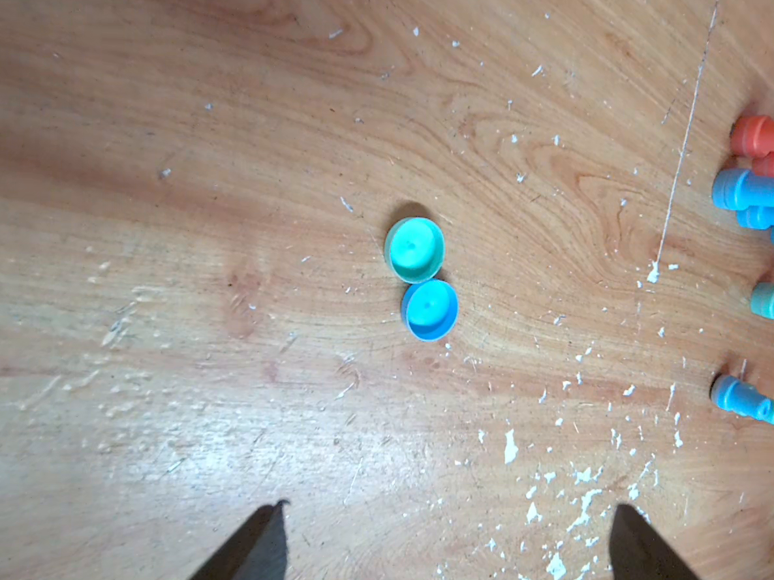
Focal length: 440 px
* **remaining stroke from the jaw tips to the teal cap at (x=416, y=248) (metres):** 0.11
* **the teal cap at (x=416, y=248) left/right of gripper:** left
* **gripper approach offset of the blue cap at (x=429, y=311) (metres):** 0.11
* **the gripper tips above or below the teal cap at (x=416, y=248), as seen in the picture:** below
